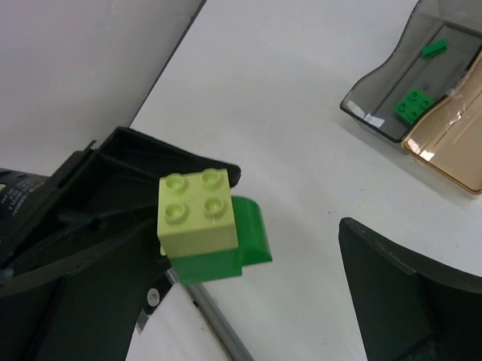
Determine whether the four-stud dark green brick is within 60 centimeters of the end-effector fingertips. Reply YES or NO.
YES.
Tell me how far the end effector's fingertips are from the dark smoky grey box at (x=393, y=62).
30.4 centimeters.
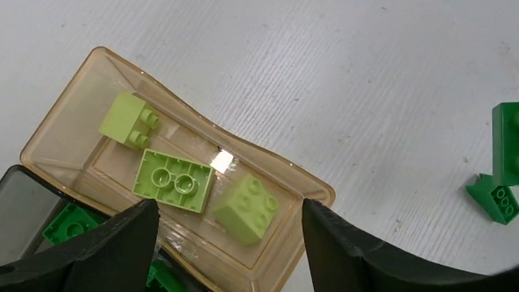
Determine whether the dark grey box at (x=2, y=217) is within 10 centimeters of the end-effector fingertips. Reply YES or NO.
NO.
